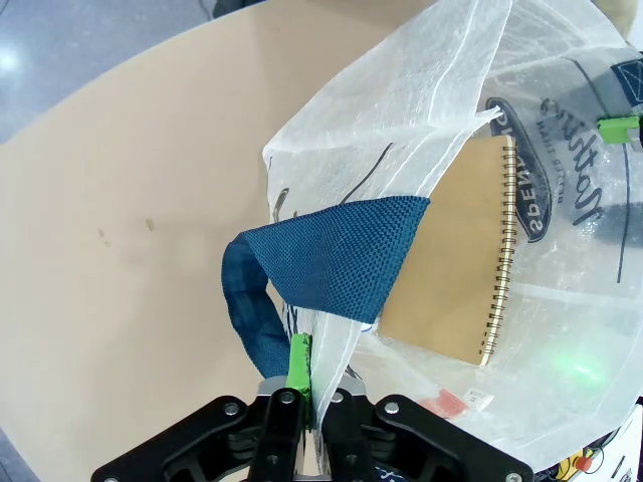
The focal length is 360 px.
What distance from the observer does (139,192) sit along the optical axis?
0.363 metres

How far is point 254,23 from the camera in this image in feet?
1.266

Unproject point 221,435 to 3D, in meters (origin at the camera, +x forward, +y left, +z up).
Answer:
(0.086, 0.025, -0.050)

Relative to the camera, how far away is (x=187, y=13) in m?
1.092

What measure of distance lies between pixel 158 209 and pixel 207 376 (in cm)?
19.1

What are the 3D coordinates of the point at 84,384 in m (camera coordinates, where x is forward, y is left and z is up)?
(0.342, 0.264, -0.156)

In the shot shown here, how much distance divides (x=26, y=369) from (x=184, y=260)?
247 mm

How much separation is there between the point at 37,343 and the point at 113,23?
1.257m

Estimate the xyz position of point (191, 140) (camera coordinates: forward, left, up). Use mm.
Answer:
(373, 134, 119)

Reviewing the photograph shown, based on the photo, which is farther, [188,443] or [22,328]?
[22,328]

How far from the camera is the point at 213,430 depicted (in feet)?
0.280

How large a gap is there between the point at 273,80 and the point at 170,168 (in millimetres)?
154

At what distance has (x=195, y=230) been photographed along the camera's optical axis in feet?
1.235

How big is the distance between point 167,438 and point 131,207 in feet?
1.109

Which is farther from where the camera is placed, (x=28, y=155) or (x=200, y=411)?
(x=28, y=155)

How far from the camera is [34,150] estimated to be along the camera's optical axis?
0.332 metres

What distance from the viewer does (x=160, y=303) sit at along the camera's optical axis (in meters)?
0.369

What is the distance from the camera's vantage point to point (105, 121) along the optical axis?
0.351 metres

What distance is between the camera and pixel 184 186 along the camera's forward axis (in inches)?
14.69

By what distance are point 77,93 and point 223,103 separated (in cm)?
18.7

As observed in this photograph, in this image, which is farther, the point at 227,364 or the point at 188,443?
the point at 227,364
